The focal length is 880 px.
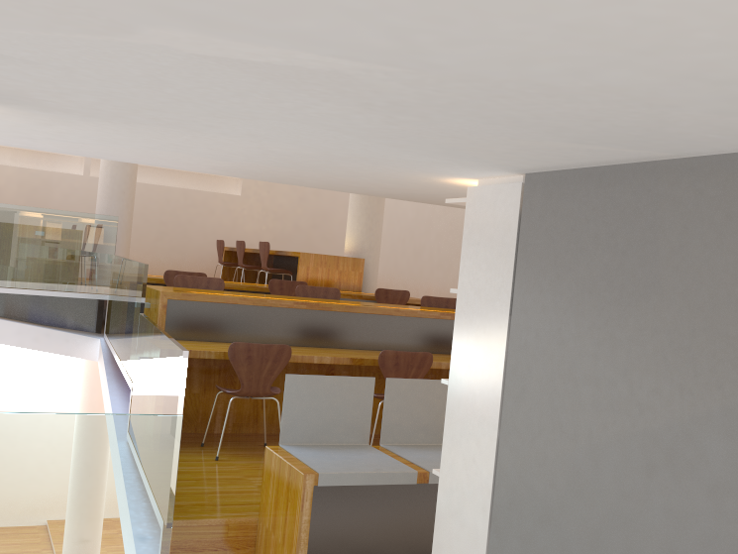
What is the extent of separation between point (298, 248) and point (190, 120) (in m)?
11.0

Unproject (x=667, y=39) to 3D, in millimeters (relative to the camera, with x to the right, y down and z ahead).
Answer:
(406, -324, 1182)

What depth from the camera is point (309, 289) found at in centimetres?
713

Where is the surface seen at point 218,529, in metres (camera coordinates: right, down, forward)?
(-0.68, 1.14, 4.01)

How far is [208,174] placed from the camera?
12.9m

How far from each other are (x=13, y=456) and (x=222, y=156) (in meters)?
1.49

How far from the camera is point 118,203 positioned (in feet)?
34.1

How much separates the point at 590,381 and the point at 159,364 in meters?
2.69

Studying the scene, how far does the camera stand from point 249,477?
4819 mm

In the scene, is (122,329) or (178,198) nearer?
(122,329)

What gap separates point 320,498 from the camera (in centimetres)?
417

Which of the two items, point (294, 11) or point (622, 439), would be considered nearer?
point (294, 11)

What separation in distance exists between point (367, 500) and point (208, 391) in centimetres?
195

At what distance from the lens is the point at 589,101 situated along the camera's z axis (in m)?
1.63

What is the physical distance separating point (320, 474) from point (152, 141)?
5.01 feet

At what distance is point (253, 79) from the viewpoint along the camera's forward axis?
1.75m

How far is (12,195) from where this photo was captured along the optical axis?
1168cm

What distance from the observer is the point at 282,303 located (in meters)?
6.09

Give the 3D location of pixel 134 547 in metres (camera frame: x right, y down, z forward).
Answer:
(-0.99, 1.14, 3.75)

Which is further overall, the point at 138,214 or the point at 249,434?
the point at 138,214

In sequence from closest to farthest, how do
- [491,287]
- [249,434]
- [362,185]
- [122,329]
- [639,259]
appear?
[639,259] → [491,287] → [362,185] → [249,434] → [122,329]

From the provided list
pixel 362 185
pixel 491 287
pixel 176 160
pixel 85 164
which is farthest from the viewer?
pixel 85 164

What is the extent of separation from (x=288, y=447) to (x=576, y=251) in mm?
2007
